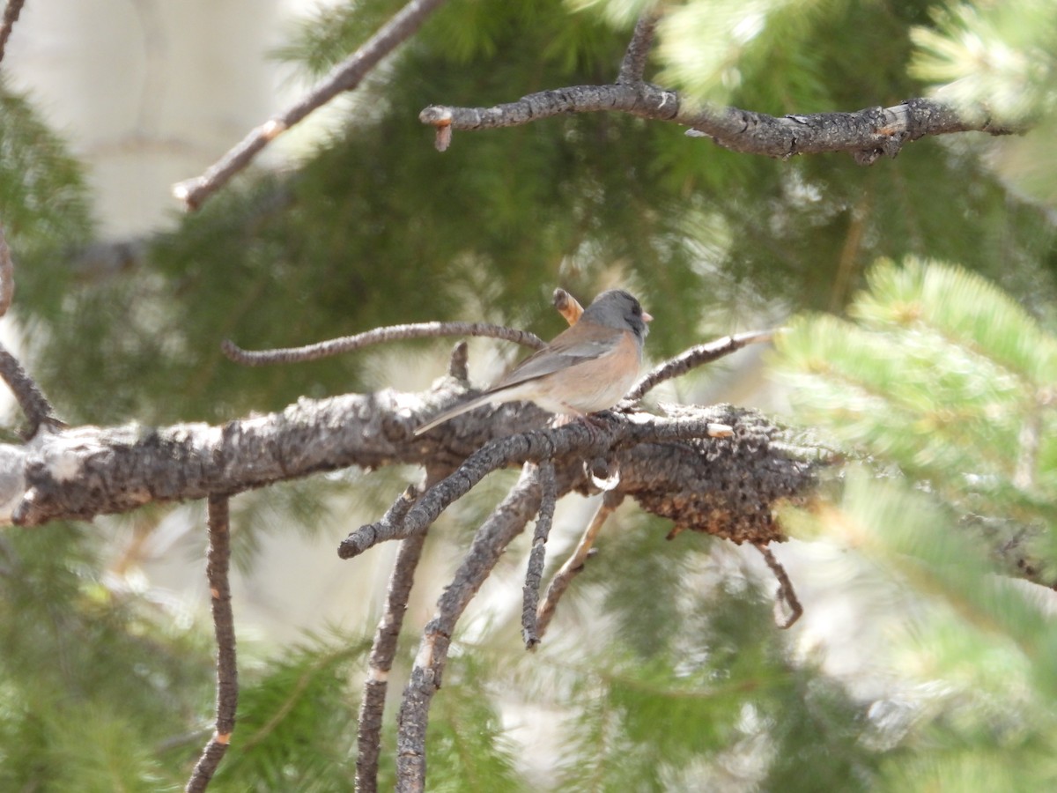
Query: Quick one: depth of the dark-eyed junco? Tell me briefly.
Result: Estimated at 0.798 meters.
Query: Measure longest side of the dark-eyed junco. Answer in a sentence.
Result: It's about 0.143 meters long.
